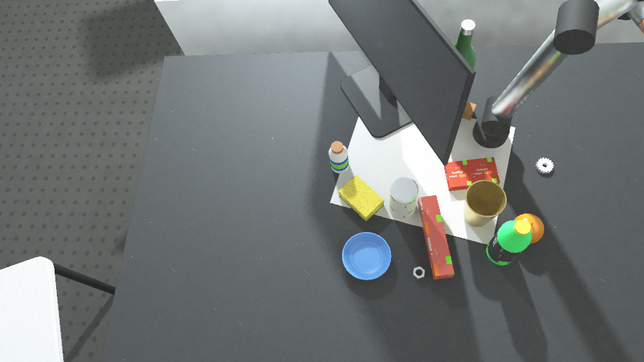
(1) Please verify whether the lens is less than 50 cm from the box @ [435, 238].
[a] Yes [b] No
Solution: b
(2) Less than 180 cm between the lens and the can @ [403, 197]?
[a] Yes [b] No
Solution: a
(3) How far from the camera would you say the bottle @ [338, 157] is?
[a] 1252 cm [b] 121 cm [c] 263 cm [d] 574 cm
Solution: b
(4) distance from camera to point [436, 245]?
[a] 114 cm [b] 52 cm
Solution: a
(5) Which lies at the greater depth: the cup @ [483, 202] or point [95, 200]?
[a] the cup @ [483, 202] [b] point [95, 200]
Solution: b
